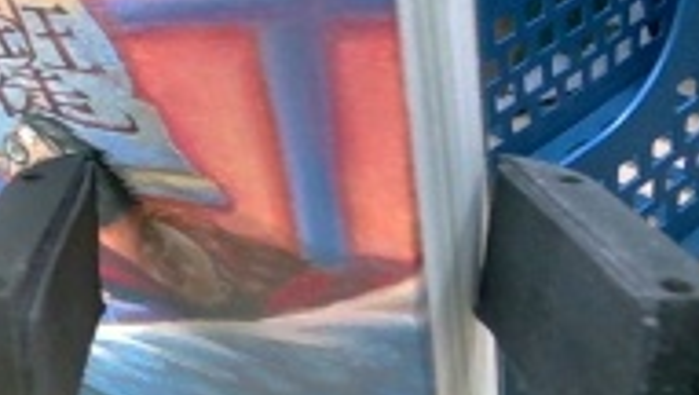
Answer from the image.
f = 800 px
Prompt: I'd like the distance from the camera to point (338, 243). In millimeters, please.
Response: 99 mm

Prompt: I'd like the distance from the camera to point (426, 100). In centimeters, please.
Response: 8.7 cm

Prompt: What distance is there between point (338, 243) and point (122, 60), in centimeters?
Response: 3.5 cm

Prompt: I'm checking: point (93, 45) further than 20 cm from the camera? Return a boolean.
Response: false

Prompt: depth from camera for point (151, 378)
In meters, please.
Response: 0.134 m

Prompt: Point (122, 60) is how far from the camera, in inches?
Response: 3.7 in

